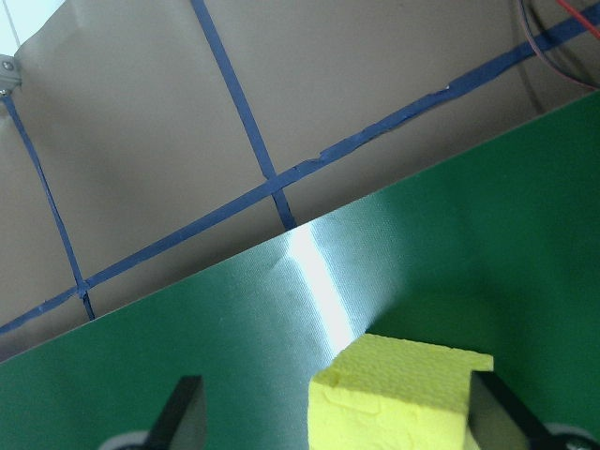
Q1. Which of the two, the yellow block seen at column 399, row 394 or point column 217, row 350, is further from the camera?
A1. Point column 217, row 350.

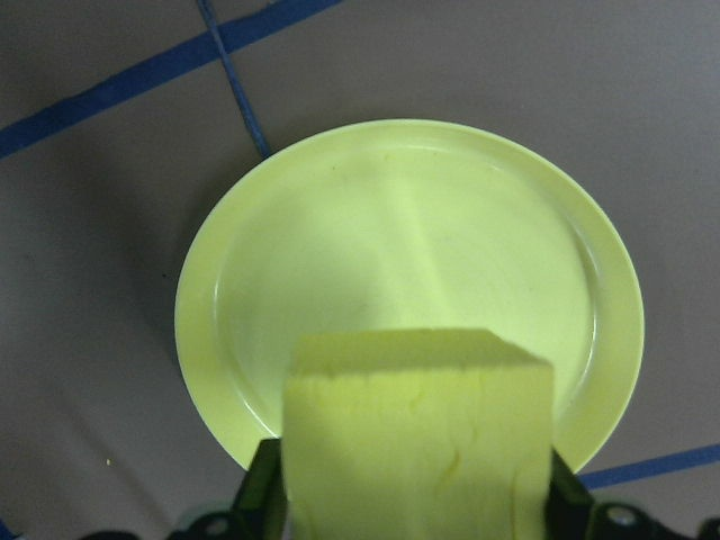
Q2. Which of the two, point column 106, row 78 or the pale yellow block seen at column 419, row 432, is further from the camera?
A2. Point column 106, row 78.

